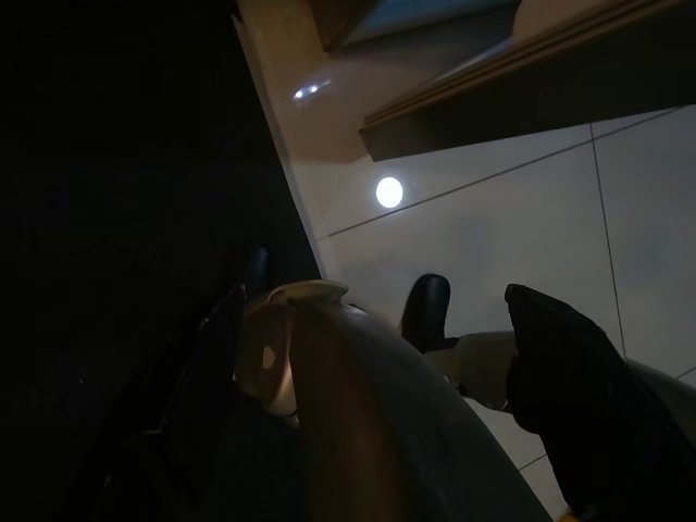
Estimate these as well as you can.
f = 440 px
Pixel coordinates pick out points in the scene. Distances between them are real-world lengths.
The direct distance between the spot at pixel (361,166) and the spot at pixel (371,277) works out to 17.2cm.
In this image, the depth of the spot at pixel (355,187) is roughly 67.8cm.
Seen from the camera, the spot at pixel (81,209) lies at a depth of 58.4cm.
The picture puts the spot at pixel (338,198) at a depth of 67.2cm.
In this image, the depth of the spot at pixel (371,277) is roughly 69.7cm.
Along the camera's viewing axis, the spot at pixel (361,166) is 67.7cm out.
